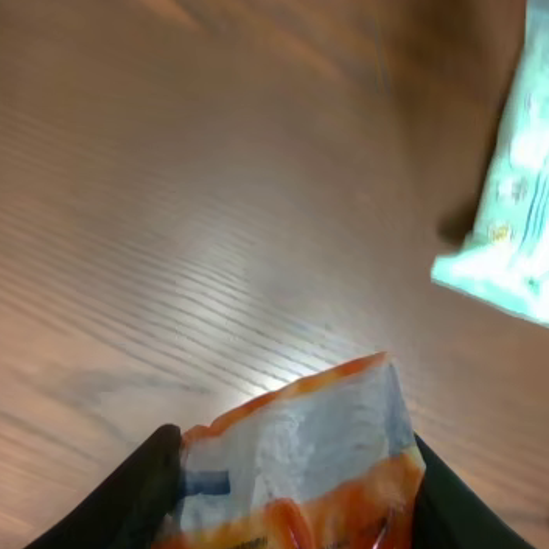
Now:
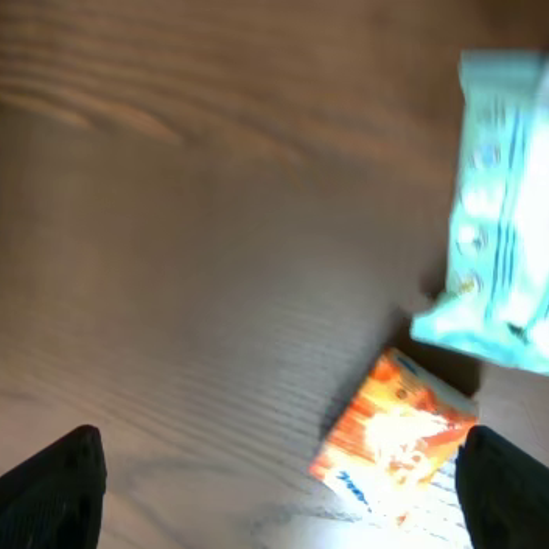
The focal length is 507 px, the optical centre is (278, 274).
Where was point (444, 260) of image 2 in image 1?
[473, 206]
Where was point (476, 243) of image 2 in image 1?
[515, 194]
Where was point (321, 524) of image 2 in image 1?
hidden
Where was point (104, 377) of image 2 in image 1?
[71, 287]
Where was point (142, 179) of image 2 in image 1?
[142, 65]
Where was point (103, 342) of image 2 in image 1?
[73, 249]
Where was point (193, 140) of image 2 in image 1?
[213, 29]
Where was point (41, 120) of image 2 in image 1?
out of view
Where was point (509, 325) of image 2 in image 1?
[526, 276]
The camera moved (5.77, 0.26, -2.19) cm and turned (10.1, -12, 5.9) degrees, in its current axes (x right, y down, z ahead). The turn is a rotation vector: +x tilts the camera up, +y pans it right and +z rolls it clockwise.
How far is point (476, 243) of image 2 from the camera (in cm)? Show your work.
Match in image 1: (515, 194)
Lens distortion: small
Corrected for the turn = (515, 194) rotated by (-10.1, 12, -5.9) degrees = (648, 247)
Shift in x = 648 - 476 = 172 px
Pixels from centre = 648 - 278 = 370 px
Depth = (focal length × move right - pixels from centre × move ahead) / shift = (507 × 5.77 - 370 × (-2.19)) / 172 = (2925.39 - (-810.3)) / 172 = 3735.69 / 172 = 21.7 cm
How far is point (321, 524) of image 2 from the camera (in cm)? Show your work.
Match in image 1: hidden, so can't triangulate
Estimated depth ≈ 28.5 cm
